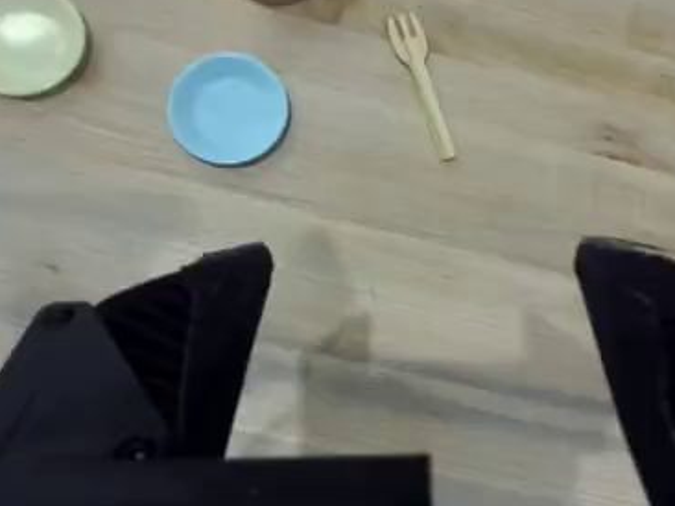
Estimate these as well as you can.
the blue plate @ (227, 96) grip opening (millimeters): 78
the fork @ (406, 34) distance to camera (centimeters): 48.5
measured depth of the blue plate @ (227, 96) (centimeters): 45.8
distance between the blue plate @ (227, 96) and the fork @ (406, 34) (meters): 0.134
